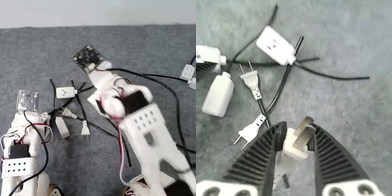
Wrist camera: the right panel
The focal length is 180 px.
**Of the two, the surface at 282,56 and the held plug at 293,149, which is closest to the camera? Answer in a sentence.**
The nearer to the camera, of the surface at 282,56 and the held plug at 293,149, is the held plug at 293,149.

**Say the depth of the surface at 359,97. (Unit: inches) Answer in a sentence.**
Along the camera's viewing axis, the surface at 359,97 is 11.1 inches out.

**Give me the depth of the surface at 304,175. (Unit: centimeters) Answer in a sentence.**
The surface at 304,175 is at a depth of 25.7 centimeters.

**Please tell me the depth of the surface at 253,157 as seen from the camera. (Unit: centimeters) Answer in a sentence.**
The surface at 253,157 appears at a camera distance of 9.0 centimeters.

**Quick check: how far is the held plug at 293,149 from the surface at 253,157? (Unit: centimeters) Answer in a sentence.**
The segment joining the held plug at 293,149 and the surface at 253,157 has a length of 2.6 centimeters.

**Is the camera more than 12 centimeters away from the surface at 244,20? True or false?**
True.

